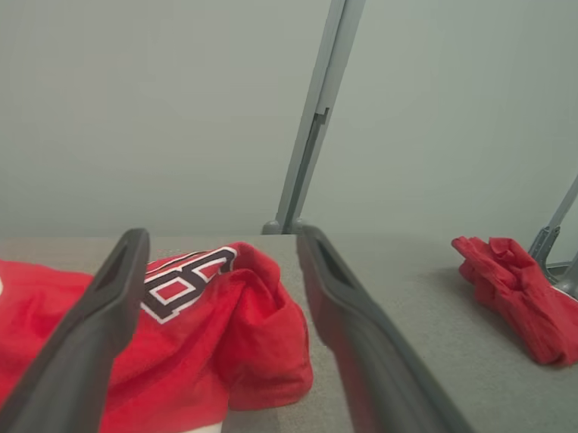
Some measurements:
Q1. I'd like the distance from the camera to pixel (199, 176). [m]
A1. about 0.716 m

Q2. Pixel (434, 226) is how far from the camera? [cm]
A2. about 110.2 cm

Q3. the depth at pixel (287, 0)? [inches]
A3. about 25.2 in

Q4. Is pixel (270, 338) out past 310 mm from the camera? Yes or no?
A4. no

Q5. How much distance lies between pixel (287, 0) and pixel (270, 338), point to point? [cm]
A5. about 62.3 cm

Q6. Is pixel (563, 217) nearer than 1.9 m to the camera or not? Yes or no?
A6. yes

